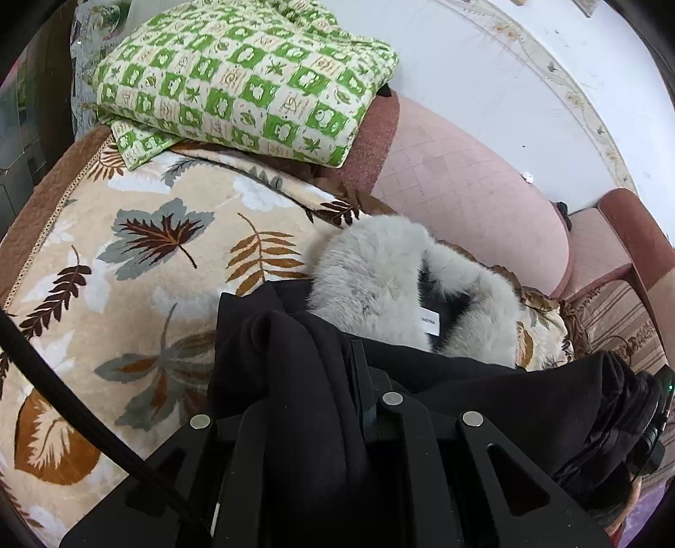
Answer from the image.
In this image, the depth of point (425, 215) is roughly 44.4 centimeters.
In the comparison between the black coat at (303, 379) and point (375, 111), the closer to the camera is the black coat at (303, 379).
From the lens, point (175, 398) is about 19.3 centimeters away.
